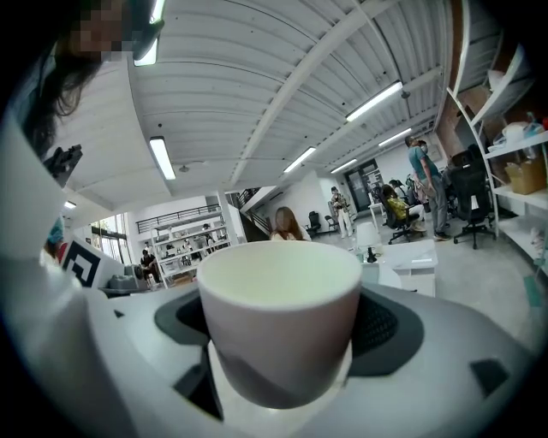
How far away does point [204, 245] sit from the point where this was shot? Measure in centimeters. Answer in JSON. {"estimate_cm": 297.4}
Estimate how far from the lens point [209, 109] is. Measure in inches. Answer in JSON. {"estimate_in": 54.4}
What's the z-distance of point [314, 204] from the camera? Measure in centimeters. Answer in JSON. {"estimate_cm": 505.0}
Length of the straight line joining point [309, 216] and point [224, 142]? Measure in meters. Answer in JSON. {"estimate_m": 4.087}
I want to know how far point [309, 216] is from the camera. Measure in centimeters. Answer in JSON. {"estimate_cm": 525.5}
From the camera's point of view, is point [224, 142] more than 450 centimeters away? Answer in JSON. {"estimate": false}
